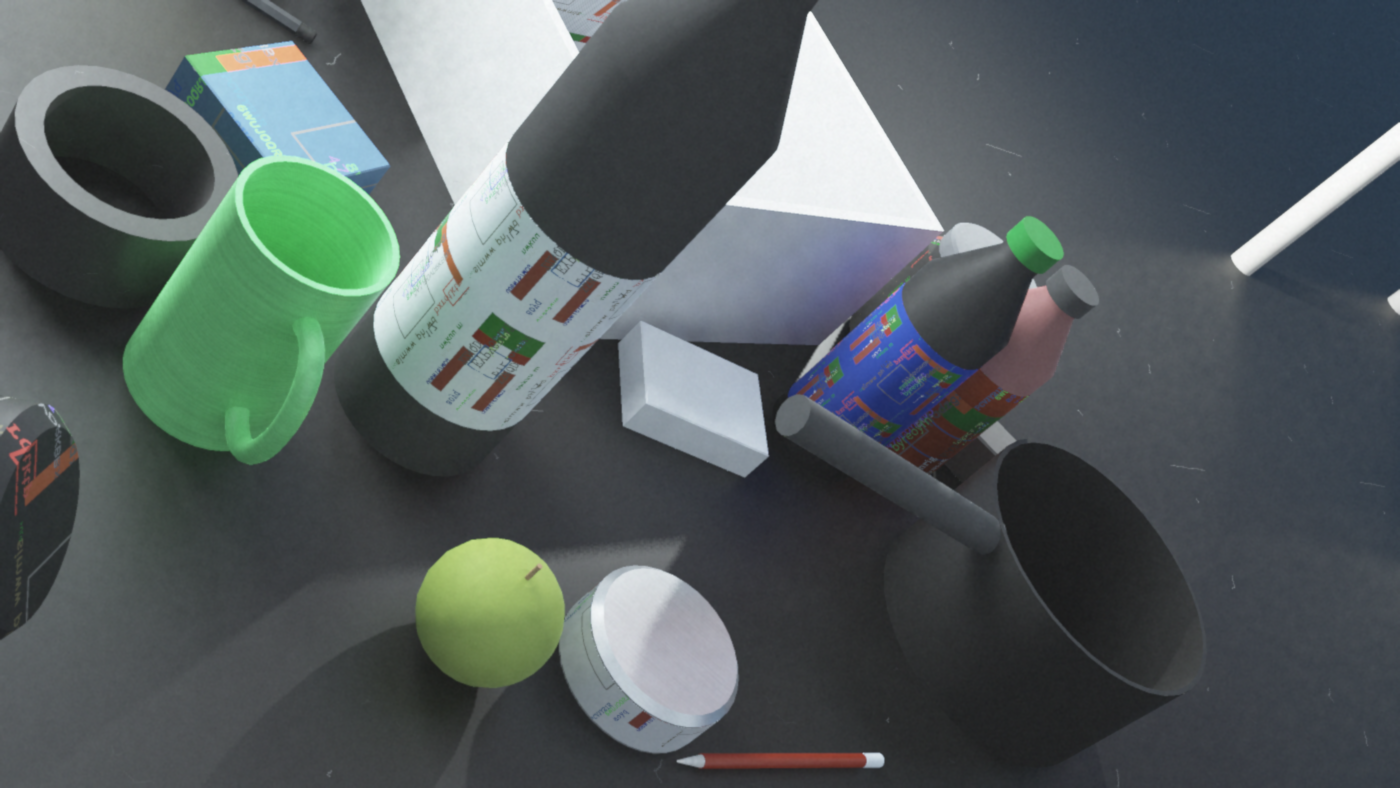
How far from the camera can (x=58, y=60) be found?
774mm

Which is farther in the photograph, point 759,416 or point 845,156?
point 845,156

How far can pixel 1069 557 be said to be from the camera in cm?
101.6

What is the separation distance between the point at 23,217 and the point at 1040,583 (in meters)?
0.649

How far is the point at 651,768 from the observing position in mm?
741

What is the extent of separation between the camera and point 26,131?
66.8cm

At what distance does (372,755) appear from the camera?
0.650 m

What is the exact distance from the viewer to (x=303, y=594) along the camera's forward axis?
67.7 centimetres

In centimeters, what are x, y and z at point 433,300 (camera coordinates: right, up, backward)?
(-11.8, 4.1, -70.6)

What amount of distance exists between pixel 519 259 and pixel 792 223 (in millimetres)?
256

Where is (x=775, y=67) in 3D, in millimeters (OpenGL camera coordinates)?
(30, 128, -626)

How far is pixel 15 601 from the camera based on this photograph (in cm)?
48.9

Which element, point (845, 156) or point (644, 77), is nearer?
point (644, 77)

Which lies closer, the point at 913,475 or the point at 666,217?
the point at 666,217

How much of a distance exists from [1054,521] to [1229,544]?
1.045ft

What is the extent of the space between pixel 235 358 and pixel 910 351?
395 mm

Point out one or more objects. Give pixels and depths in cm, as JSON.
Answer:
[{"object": "mug", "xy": [260, 309], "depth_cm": 63.3}, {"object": "bottle", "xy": [924, 339], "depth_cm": 89.2}]

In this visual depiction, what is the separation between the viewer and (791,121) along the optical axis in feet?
3.482
